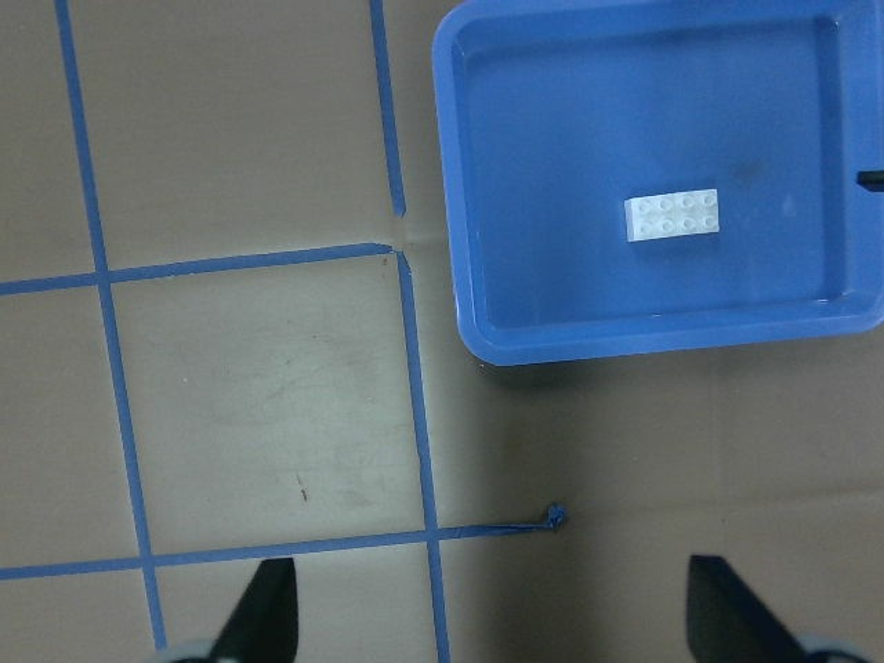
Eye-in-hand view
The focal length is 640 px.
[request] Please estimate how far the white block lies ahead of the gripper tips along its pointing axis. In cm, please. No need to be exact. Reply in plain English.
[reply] Approximately 34 cm.
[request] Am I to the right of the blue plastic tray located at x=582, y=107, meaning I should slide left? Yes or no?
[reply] No.
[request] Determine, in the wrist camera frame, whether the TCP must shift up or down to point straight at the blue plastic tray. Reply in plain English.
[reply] Direction: up.
